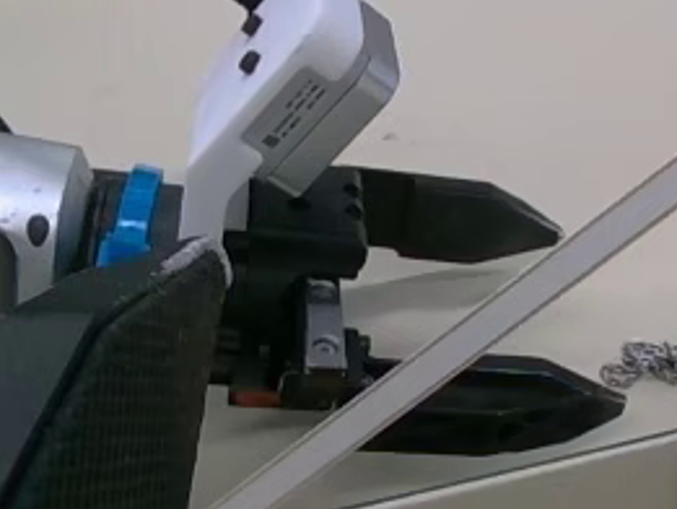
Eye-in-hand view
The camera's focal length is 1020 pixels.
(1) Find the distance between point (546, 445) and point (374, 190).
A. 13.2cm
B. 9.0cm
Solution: B
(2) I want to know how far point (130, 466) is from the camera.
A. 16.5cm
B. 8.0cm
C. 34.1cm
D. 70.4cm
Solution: B
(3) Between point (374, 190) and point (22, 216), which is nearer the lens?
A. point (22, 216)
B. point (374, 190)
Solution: A
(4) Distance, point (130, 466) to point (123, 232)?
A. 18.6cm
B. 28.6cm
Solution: A
